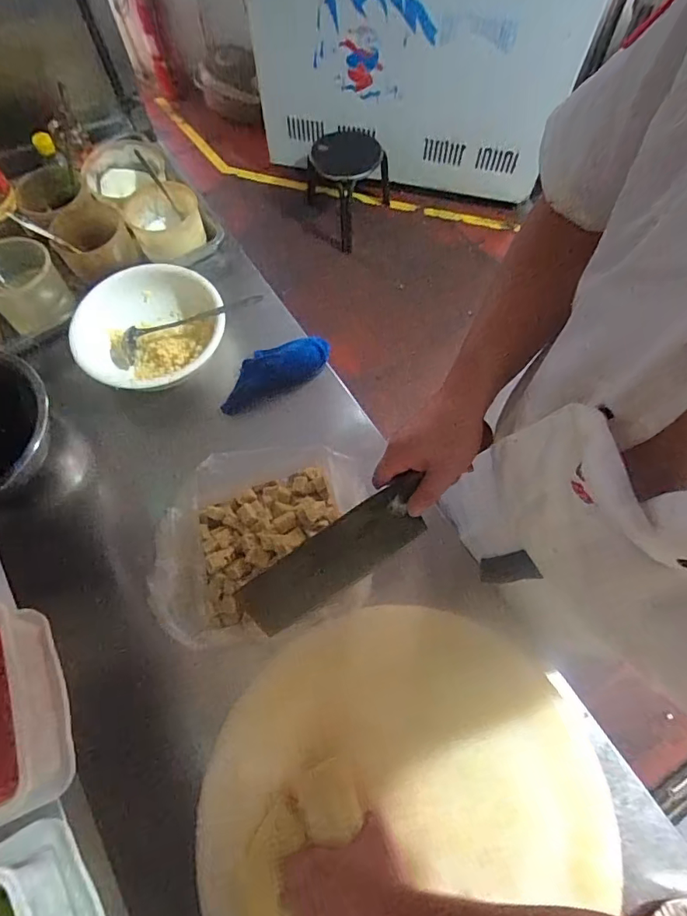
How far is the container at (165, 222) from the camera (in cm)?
93.1
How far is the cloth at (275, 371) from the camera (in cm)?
85.7
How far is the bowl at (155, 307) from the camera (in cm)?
83.9
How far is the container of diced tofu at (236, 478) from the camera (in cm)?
66.1
